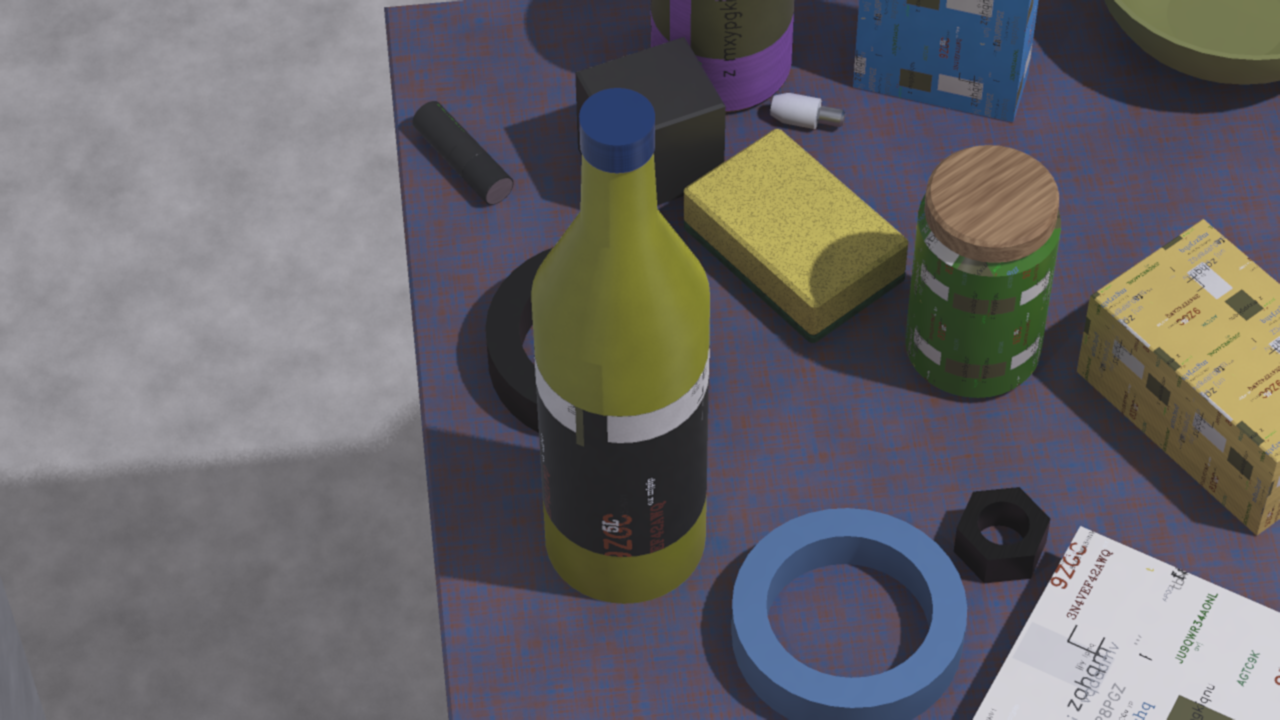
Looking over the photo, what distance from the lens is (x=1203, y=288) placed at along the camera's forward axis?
4.864 ft

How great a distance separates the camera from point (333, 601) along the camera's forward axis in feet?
8.163

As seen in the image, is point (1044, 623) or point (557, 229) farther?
point (557, 229)

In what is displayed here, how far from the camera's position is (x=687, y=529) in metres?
1.427

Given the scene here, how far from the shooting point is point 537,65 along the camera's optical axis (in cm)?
165.3

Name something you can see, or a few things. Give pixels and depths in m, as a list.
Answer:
- bottle (622,373): 1.308 m
- nut (1006,514): 1.469 m

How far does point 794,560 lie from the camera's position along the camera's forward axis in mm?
1447

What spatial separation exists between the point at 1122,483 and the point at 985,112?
9.32 inches

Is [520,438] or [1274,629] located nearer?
[1274,629]

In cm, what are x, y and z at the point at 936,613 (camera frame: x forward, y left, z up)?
(142.1, -13.5, -11.5)

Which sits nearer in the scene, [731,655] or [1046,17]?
[731,655]

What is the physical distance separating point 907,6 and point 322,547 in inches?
42.06

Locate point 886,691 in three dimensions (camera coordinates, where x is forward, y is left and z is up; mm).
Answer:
(1397, -110, -148)

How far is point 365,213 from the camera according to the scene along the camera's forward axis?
2725mm

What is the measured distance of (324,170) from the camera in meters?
2.755

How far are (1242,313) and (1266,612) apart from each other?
0.148 metres

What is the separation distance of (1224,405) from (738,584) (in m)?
0.239

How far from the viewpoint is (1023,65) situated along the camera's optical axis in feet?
5.267
